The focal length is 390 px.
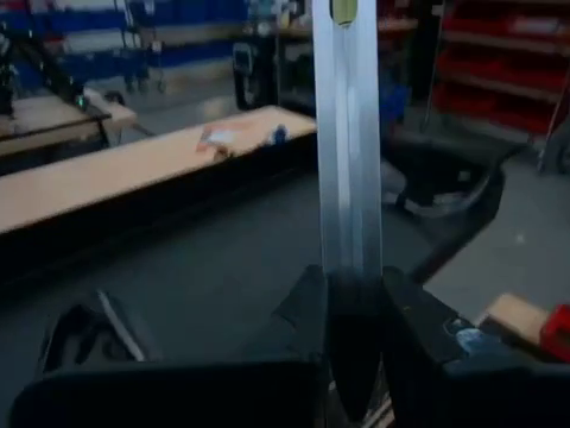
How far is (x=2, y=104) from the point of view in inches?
73.27

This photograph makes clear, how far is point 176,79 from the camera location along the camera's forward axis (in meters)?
4.58

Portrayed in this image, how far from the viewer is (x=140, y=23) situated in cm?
424.9

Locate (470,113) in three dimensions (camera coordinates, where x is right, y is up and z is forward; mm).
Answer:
(1680, 908, 3323)

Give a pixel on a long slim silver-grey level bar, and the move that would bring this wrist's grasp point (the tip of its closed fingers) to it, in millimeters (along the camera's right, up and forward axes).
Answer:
[346,155], offset (-6, 34, -15)

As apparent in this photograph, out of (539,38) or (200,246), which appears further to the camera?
(539,38)

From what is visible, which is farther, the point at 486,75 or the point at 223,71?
the point at 223,71

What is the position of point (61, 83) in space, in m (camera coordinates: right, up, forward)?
(-1.200, 0.701, 2.183)

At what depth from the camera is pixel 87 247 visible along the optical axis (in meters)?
0.32

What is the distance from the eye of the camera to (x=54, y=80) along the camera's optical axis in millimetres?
2180

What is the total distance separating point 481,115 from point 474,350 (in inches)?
146.99

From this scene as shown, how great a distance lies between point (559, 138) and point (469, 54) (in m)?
1.07

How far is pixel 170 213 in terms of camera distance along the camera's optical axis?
1.195 ft

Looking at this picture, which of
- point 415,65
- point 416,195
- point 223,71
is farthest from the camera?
point 223,71

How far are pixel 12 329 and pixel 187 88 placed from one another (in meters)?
4.77

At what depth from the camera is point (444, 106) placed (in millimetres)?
3521

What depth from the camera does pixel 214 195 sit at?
390mm

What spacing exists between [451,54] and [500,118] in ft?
2.54
